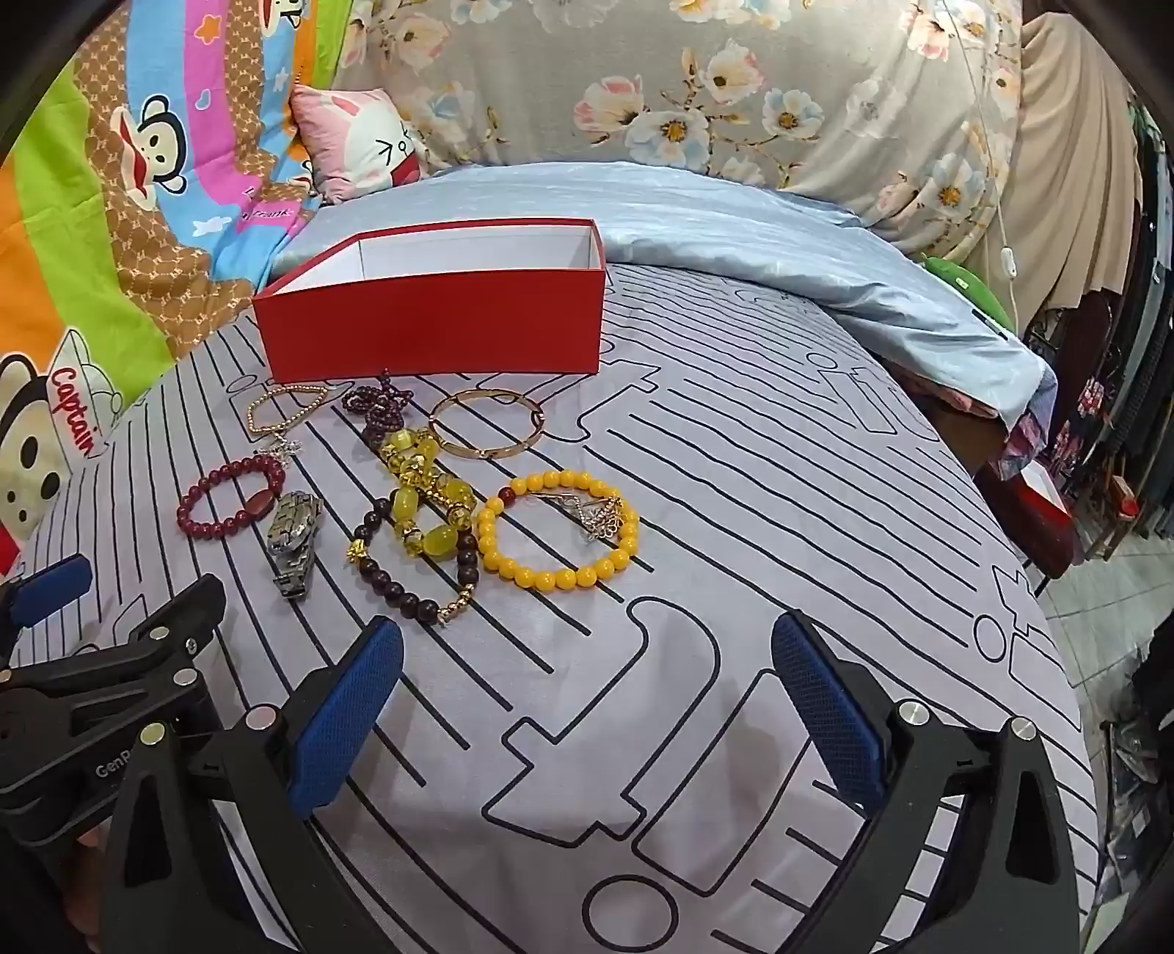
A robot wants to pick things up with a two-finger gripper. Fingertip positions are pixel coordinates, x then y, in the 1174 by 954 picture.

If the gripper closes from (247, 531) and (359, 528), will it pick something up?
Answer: Yes

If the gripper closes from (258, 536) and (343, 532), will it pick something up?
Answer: Yes

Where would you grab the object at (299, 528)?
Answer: [[255, 550], [339, 542]]

